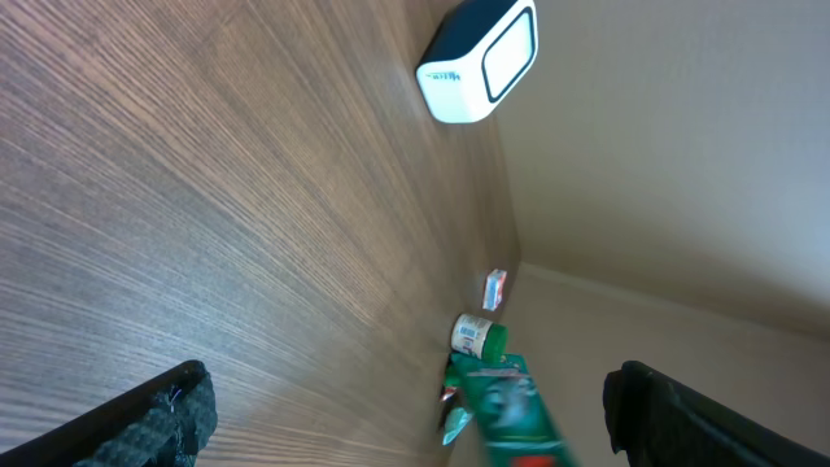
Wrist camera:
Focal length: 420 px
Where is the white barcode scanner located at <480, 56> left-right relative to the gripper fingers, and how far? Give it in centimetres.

6.1 to the right

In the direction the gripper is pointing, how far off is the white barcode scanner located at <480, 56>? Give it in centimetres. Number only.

36.4

